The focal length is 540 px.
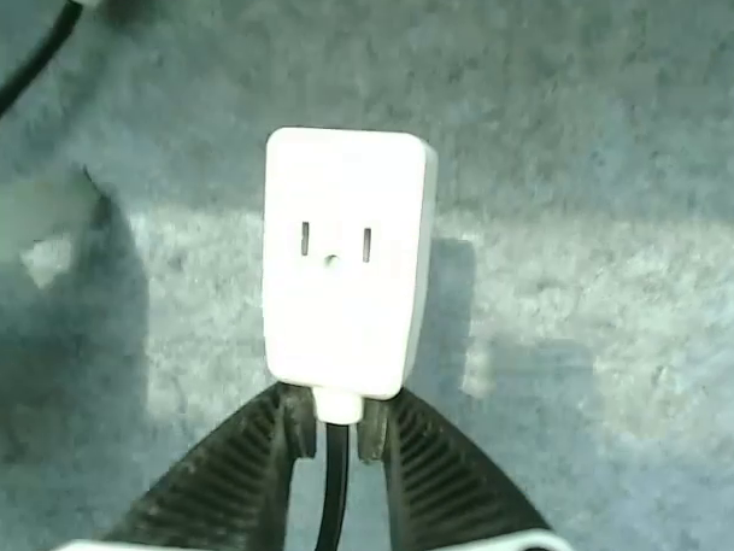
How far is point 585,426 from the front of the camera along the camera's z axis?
200mm

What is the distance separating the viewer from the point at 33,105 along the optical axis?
0.179 meters

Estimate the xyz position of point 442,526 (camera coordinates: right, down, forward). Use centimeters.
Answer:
(1.1, 3.7, 8.1)

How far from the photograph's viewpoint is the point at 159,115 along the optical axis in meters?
0.178

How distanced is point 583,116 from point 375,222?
0.105 m

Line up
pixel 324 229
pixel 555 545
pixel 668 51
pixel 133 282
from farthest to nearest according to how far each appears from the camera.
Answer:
pixel 133 282
pixel 668 51
pixel 324 229
pixel 555 545

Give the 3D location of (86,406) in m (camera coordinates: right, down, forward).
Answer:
(-0.105, 0.049, 0.206)

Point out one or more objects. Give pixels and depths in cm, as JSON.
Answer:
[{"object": "white outlet socket", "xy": [347, 273], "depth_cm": 10.5}]

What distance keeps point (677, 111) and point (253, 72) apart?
135 mm

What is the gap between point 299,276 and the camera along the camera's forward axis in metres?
0.108

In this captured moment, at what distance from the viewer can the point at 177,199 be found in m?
0.185

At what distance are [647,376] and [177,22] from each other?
19.8cm

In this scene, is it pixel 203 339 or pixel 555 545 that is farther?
pixel 203 339

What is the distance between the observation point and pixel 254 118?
177 millimetres

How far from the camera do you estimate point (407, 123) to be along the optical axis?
0.176 metres

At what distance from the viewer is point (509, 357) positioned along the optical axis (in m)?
0.194

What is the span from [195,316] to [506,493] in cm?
13.8

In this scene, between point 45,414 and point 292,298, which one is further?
point 45,414
